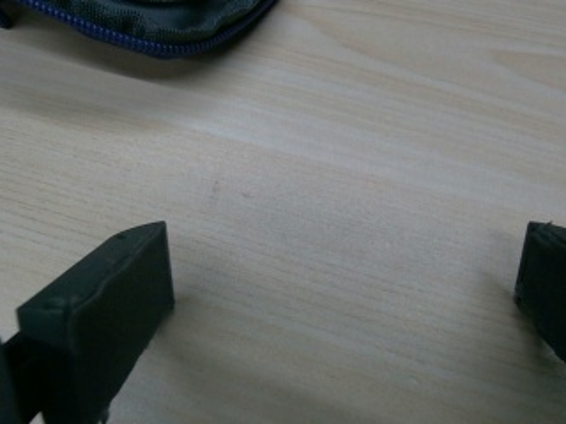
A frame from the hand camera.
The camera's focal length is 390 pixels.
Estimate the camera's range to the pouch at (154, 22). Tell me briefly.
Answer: The z-distance from the camera to the pouch at (154, 22) is 12.5cm.
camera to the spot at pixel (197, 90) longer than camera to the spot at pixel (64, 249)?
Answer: yep
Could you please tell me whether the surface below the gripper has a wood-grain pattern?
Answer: Yes, the surface has a light wood-grain pattern.
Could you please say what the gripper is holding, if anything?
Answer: Nothing, the gripper is empty.
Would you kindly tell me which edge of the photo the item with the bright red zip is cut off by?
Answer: The top edge, but its zip is blue, not red.
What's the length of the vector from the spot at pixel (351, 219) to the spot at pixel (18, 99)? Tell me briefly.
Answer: The Euclidean distance from the spot at pixel (351, 219) to the spot at pixel (18, 99) measures 12.6cm.
